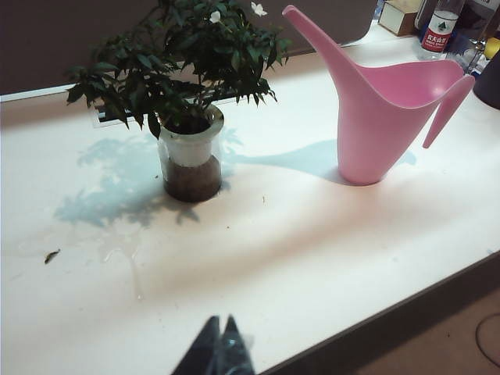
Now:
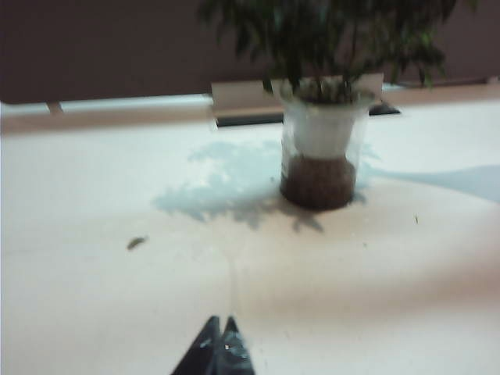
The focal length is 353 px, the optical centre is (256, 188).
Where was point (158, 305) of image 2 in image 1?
[81, 304]
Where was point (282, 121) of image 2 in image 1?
hidden
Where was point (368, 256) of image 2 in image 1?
[230, 236]
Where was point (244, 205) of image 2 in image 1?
[135, 206]
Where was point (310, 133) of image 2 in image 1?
[179, 153]
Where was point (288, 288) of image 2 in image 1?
[176, 272]
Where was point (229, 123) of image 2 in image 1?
[110, 116]
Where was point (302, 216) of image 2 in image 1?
[183, 209]
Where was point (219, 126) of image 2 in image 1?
[101, 120]
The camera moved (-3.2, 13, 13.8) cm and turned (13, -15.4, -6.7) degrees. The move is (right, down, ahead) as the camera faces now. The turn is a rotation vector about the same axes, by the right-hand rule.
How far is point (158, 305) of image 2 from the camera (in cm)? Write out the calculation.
In image 1: (81, 304)
Lens distortion: small
Corrected for the turn = (81, 304) rotated by (-13, 15.4, 6.7) degrees = (161, 368)
Shift in y = 368 - 305 = 63 px
Pixels from centre = 368 - 188 = 180 px
Depth = (focal length · move down - pixels from centre · move ahead) / shift = (353 · 13 - 180 · 13.8) / 63 = (4589 - 2484) / 63 = 2105 / 63 = 33.4 cm
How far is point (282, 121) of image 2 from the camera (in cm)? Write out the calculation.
In image 1: hidden, so can't triangulate
Depth by eye ≈ 70.4 cm
